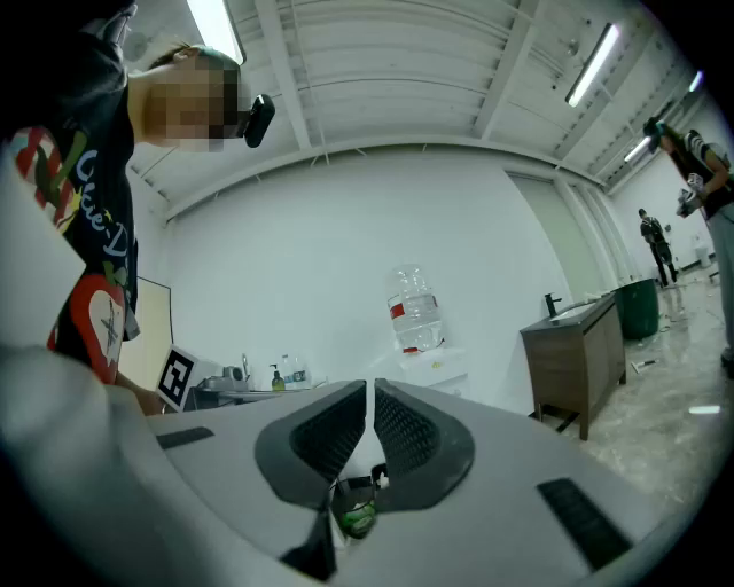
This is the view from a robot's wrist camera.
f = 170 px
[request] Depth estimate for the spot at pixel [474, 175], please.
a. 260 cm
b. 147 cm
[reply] b
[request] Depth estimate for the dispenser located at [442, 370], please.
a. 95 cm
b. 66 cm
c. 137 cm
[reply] b
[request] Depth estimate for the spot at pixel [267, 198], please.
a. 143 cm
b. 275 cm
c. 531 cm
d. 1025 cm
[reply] a
